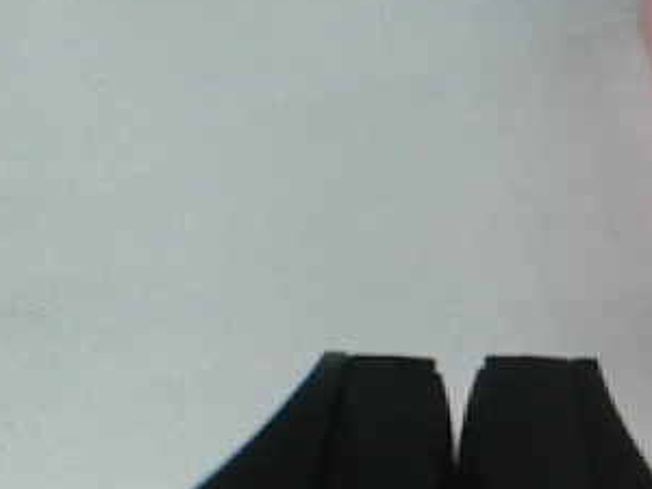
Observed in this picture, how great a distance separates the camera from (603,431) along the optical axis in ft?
0.319

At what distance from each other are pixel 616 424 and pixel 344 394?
0.027m

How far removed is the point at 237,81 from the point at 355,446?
39.2 cm

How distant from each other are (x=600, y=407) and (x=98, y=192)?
1.184 ft

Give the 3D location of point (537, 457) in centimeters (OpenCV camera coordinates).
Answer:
(1.9, 1.9, 9.4)

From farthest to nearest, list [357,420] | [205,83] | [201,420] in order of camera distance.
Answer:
[205,83] → [201,420] → [357,420]

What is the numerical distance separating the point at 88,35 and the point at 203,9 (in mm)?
54

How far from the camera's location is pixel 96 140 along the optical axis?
18.14 inches

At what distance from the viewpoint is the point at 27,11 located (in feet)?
1.709

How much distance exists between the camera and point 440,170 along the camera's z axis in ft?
1.440

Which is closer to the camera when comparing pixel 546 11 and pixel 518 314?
pixel 518 314

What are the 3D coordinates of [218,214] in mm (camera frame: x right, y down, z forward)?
(-42, -12, 428)

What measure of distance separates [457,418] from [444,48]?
0.629 ft

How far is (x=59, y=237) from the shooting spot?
0.426 meters

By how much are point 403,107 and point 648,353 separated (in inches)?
6.19

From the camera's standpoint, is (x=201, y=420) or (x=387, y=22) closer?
(x=201, y=420)

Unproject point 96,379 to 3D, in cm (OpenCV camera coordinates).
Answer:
(-7.8, 4.6, 38.1)

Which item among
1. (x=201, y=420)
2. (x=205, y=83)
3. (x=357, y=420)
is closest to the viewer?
(x=357, y=420)

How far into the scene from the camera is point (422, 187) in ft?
1.418

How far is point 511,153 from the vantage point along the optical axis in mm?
445

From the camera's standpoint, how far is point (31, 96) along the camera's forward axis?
1.582 ft

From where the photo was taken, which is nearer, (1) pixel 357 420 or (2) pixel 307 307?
(1) pixel 357 420

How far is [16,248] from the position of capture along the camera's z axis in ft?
1.392
